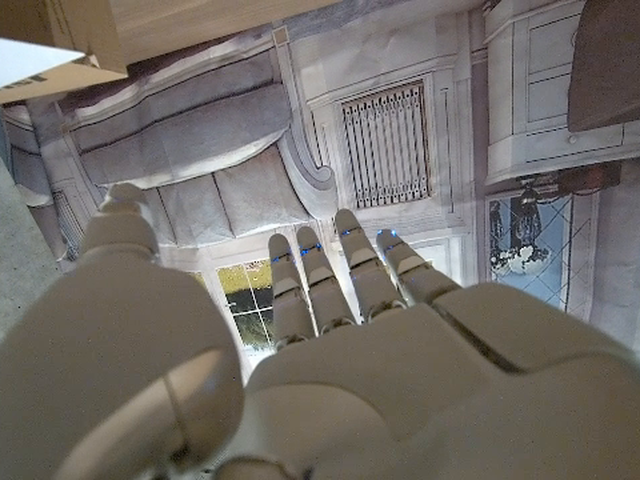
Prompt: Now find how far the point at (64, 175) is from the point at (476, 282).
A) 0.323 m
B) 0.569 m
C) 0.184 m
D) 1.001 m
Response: D

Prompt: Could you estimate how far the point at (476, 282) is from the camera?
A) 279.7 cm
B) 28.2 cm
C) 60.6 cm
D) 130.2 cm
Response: C

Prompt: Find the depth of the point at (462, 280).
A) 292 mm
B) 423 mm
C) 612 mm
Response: C

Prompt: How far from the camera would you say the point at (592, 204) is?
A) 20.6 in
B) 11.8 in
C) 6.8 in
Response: A

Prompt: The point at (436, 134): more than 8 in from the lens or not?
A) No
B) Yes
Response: B

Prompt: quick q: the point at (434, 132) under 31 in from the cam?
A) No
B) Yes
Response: B

